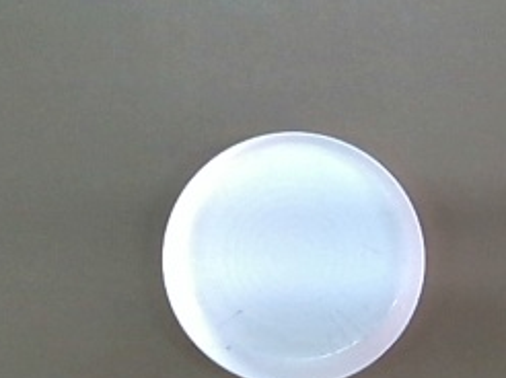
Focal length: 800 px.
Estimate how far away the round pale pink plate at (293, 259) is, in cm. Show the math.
Real size ≈ 18.4 cm
Edge pixels: (163, 259), (424, 259)
Size in pixels = 424 − 163 = 261 px
Depth = focal length × real size ÷ size in pixels = 800 × 18.4 ÷ 261 = 56.4 cm
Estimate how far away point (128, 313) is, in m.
0.579
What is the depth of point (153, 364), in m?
0.584
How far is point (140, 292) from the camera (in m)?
0.578
